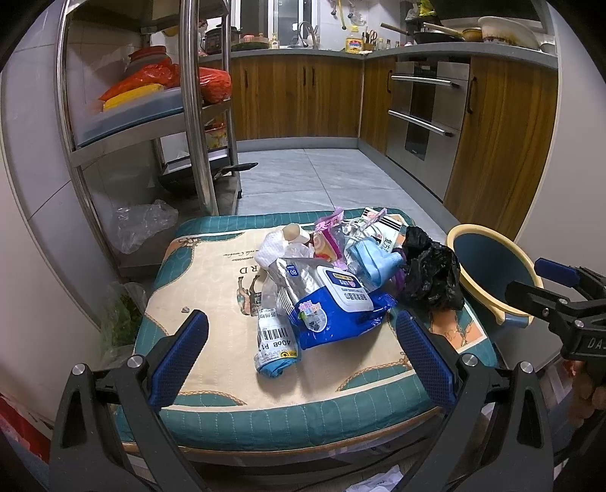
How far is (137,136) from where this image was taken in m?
0.334

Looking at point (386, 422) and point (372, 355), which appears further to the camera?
point (372, 355)

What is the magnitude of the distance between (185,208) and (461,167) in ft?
3.382

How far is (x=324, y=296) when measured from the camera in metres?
0.225

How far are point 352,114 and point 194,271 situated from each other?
1.664 meters

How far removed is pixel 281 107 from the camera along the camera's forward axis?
1.439m

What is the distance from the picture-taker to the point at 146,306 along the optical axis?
404 mm

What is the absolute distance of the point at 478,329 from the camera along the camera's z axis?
25.8cm

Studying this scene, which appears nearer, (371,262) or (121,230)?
(371,262)

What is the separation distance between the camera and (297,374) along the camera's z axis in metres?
0.235

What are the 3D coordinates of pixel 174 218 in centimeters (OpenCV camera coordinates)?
(-41.4, -9.9, 68.9)

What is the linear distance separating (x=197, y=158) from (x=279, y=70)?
135.0 centimetres

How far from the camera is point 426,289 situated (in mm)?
246

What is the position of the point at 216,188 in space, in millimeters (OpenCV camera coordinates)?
(-333, -241, 873)

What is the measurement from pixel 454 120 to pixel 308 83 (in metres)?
1.101

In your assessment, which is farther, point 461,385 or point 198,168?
point 198,168

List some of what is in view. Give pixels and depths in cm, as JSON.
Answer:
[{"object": "light blue mask", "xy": [373, 263], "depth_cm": 30.4}, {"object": "pink snack wrapper", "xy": [328, 240], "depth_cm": 31.6}, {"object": "cushion", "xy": [212, 273], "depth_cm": 36.0}, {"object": "barcode", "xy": [275, 343], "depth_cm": 22.3}, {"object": "metal shelf rack", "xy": [197, 125], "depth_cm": 36.1}]

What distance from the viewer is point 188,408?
0.619ft
